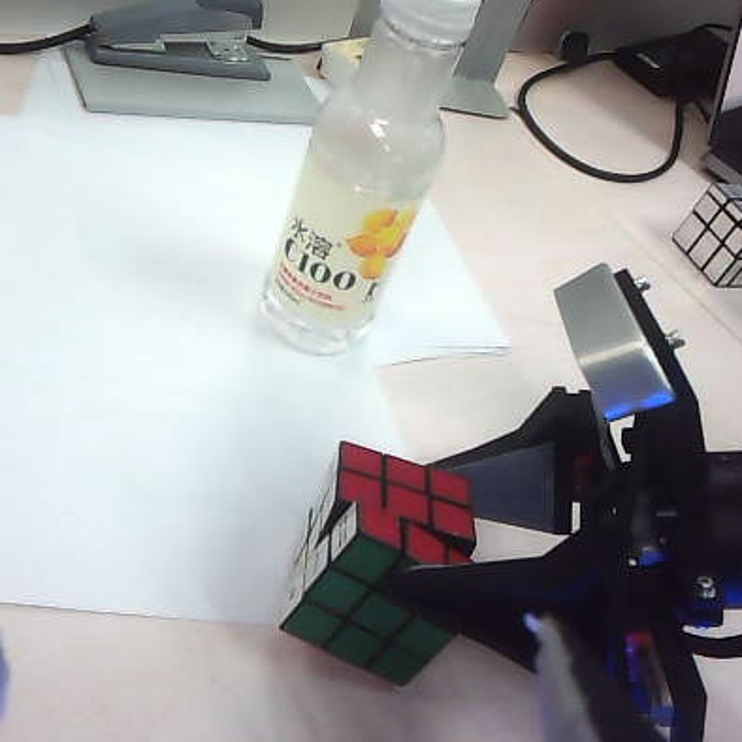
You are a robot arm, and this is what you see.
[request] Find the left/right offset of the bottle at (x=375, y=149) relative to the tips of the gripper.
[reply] right by 0.019 metres
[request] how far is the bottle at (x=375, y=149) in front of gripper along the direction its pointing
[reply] ~0.305 metres
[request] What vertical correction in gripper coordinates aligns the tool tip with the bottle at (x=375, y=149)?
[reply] down by 0.052 metres
